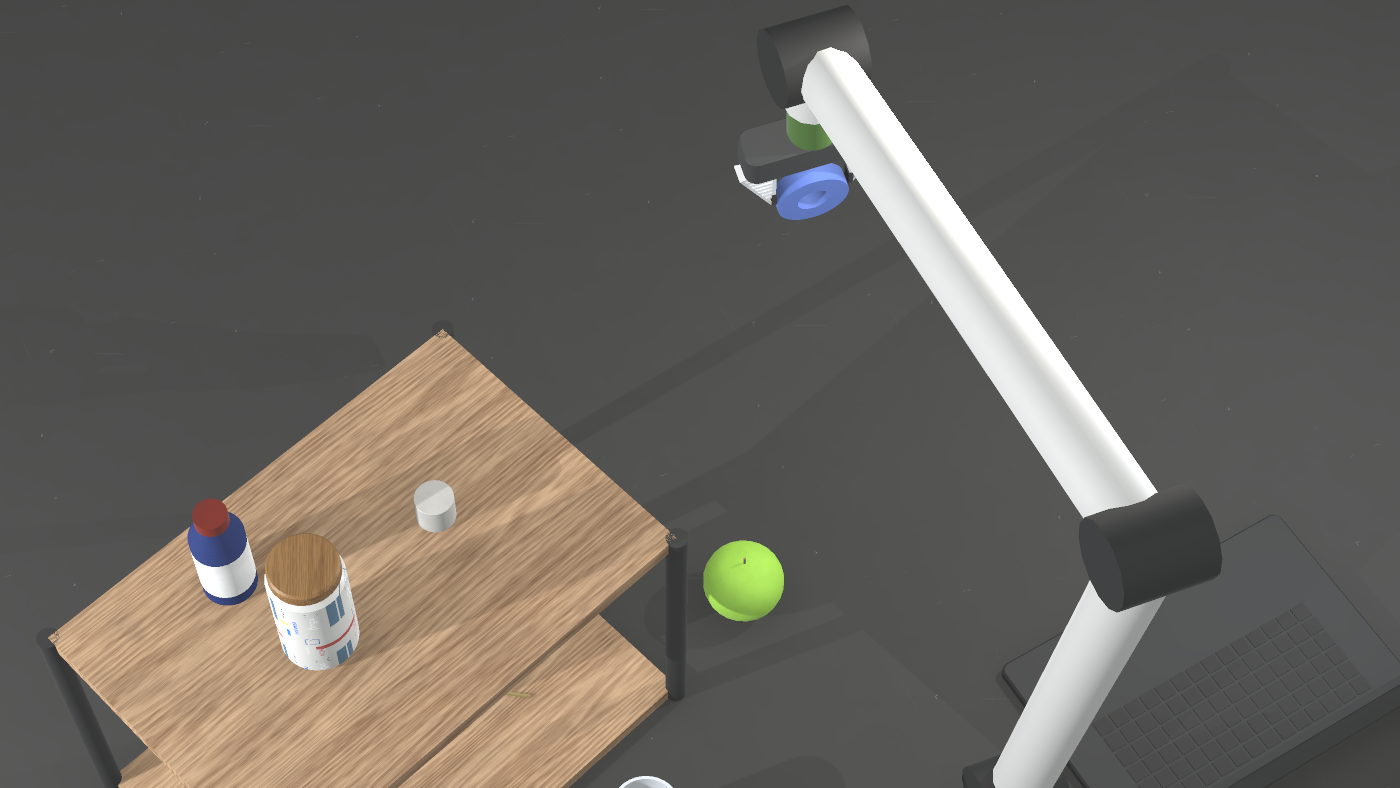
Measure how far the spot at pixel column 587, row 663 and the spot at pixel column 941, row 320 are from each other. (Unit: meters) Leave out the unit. 0.57
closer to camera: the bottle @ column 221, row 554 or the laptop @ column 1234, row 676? bottle
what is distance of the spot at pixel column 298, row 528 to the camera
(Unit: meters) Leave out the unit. 2.29
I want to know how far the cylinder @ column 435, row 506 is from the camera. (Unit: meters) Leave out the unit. 2.27
